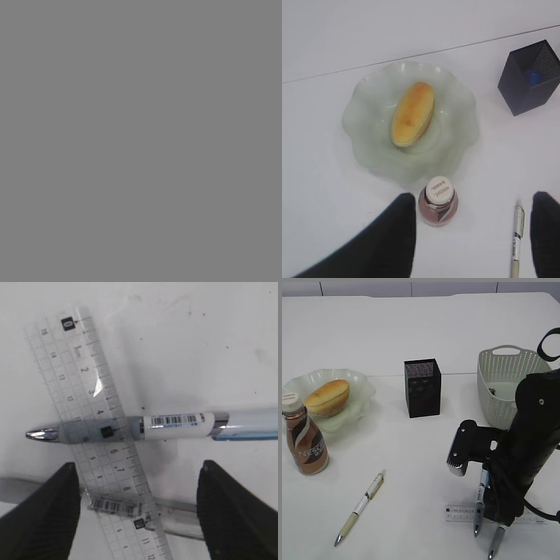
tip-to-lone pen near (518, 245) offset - Right 3.0 inches / down 10.7 inches / forward 11.7 inches.
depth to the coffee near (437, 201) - 14.1 inches.
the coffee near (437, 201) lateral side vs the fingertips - Left.
